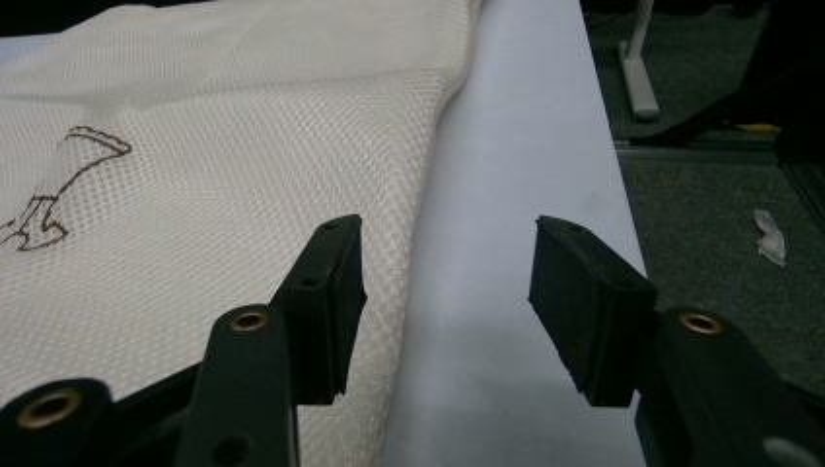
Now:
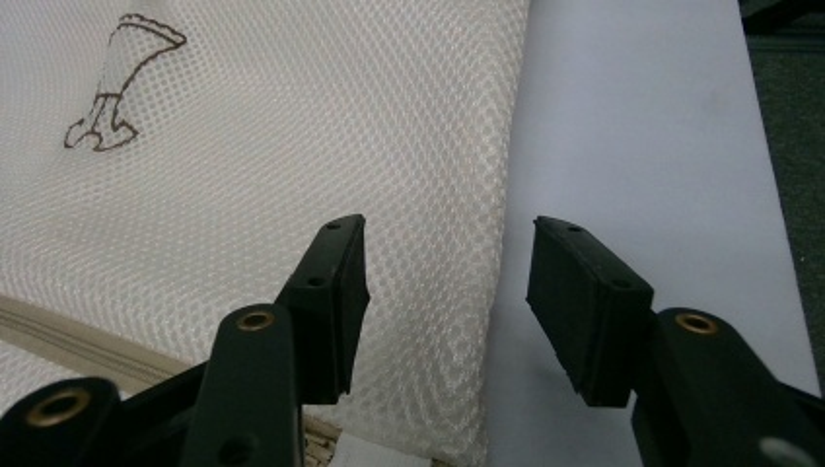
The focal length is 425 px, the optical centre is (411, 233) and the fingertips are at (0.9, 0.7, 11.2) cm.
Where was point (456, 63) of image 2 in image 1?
[366, 170]
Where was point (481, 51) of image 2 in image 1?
[387, 160]
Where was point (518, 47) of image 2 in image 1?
[420, 156]
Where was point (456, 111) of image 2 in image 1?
[368, 211]
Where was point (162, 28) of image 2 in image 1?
[109, 138]
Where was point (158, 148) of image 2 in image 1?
[86, 248]
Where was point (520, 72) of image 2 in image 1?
[422, 179]
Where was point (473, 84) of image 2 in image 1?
[379, 188]
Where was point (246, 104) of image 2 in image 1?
[180, 206]
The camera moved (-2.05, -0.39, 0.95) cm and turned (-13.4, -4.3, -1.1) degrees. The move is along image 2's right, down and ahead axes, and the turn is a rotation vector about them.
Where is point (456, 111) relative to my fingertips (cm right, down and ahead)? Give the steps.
In image 1: (368, 211)
Lens distortion: small
With the camera's turn undone = (368, 211) rotated by (13.4, 4.3, 1.1) degrees = (401, 108)
Shift in x = 401 - 456 = -55 px
Pixels from centre = 401 - 411 = -10 px
Depth = (focal length · move right - pixels from centre · move ahead) / shift = (425 · (-2.05) - (-10) · 0.95) / (-55) = (-871.25 - (-9.5)) / (-55) = -861.75 / (-55) = 15.7 cm
Right of the camera = (x - centre x) · depth / focal length = (456 - 411) · 15.7 / 425 = 1.7 cm
Down from the camera = (y - centre y) · depth / focal length = (111 - 233) · 15.7 / 425 = -4.5 cm
Offset = (right, down, depth) - fingertips = (1.7, -4.5, 15.7) - (0.9, 0.7, 11.2) = (0.8, -5.2, 4.5) cm
Would the fingertips close on that exact spot? no
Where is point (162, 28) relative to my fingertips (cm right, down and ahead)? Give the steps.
In image 1: (109, 138)
Lens distortion: small
With the camera's turn undone = (109, 138) rotated by (13.4, 4.3, 1.1) degrees = (135, 28)
Shift in x = 135 - 162 = -27 px
Pixels from centre = 135 - 411 = -276 px
Depth = (focal length · move right - pixels from centre · move ahead) / shift = (425 · (-2.05) - (-276) · 0.95) / (-27) = (-871.25 - (-262.2)) / (-27) = -609.05 / (-27) = 22.6 cm
Right of the camera ≈ -13.4 cm
Down from the camera ≈ -11.0 cm
Offset = (right, down, depth) - fingertips = (-13.4, -11.0, 22.6) - (0.9, 0.7, 11.2) = (-14.3, -11.7, 11.4) cm
Would the fingertips close on that exact spot? no
